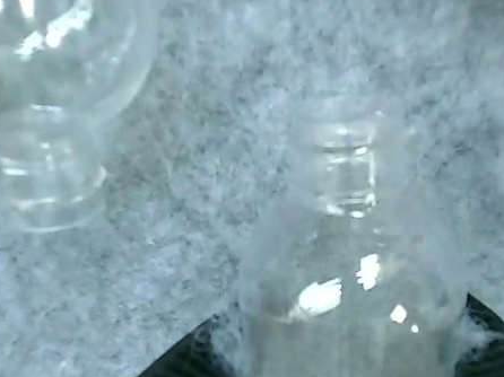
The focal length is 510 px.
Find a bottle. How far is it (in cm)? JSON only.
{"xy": [353, 294], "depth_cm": 11.7}
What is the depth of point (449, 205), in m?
0.111
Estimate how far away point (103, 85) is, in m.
0.101
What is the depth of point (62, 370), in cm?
13.7
